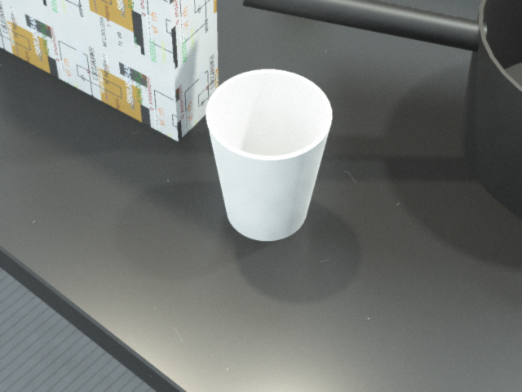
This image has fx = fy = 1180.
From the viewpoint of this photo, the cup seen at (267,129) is 84.9 centimetres away.
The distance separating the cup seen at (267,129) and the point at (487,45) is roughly 16.5 centimetres.
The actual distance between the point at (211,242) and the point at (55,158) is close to 14.6 centimetres.
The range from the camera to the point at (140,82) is 88.7 centimetres.
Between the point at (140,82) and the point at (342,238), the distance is 19.3 centimetres.
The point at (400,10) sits 82.2 centimetres from the camera.
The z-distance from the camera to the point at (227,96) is 81.2 centimetres.
